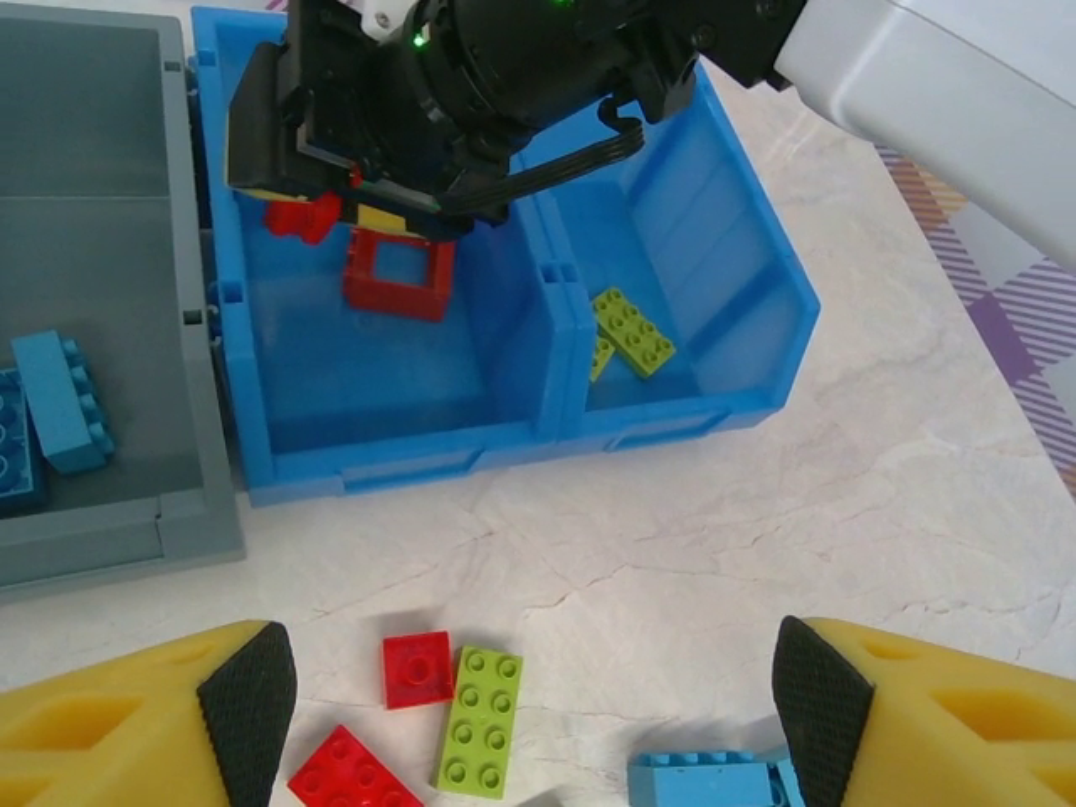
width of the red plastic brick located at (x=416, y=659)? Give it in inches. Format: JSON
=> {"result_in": 1.2}
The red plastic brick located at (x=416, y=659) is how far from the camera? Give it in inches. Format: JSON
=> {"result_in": 12.4}
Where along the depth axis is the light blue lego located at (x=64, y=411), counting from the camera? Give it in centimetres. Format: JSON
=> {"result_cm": 30.3}
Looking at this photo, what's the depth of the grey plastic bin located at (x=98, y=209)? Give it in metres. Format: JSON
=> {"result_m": 0.383}
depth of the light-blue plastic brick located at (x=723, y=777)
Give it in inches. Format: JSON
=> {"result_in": 12.6}
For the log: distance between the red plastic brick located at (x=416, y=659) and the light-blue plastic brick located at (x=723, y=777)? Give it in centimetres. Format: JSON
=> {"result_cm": 16.1}
